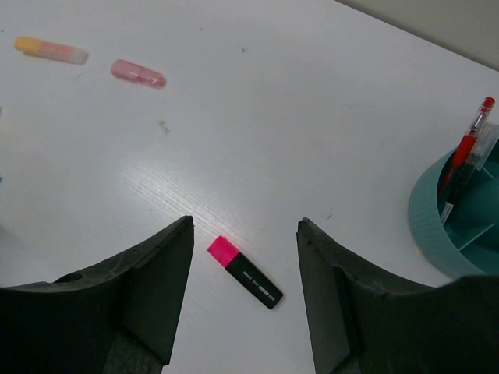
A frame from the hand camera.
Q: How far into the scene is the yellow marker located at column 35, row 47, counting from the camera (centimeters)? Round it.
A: 48
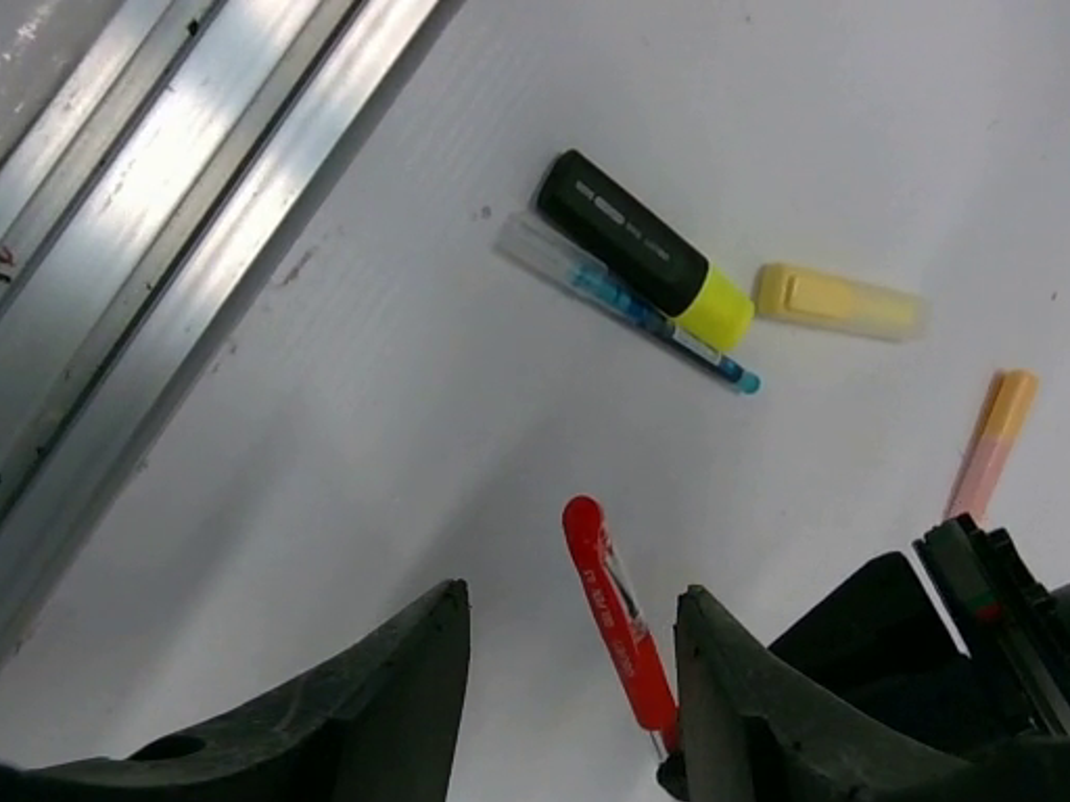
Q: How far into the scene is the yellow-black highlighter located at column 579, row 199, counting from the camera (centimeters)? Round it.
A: 29
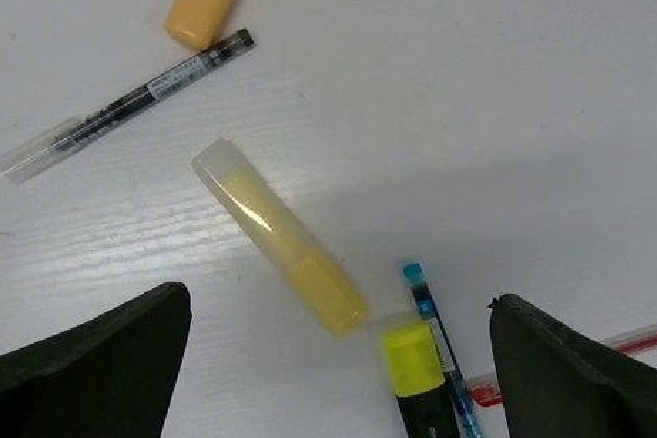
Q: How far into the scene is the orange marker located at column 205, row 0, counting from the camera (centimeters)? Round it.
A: 27
